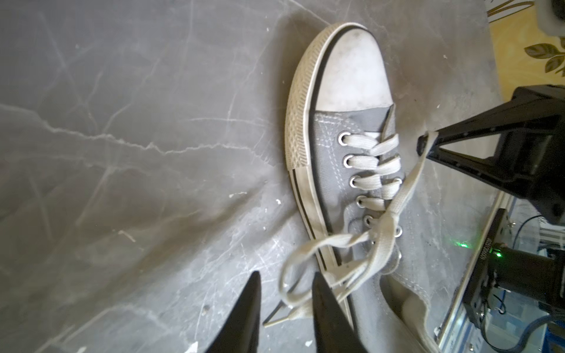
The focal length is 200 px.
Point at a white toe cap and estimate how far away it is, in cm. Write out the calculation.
Pixel: (354, 85)
Opposite edges: (345, 33), (354, 110)
Span in the image = √((354 - 345)² + (110 - 33)²) = 78 px
Actual span ≈ 4.7 cm
Depth = focal length · actual span / span in the image = 200 · 4.7 / 78 = 12.1 cm
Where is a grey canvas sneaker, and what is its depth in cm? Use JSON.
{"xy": [354, 191], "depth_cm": 13.9}
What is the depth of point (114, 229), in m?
0.100
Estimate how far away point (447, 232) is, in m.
0.279
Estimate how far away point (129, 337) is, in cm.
10.3
